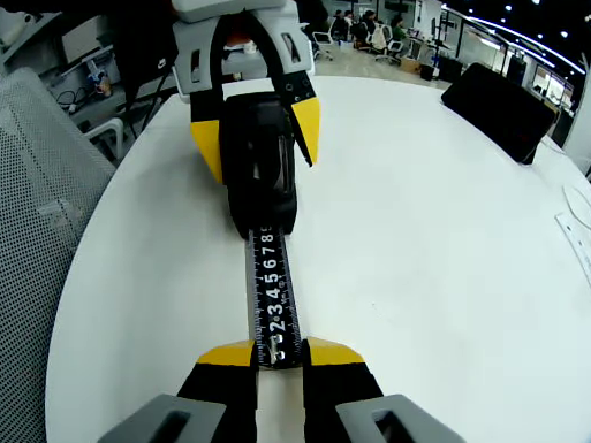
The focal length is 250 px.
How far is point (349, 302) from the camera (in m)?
0.138
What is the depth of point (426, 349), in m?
0.112
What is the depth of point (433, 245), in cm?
15.9
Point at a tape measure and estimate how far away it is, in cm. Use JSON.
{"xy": [278, 337], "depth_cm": 11.6}
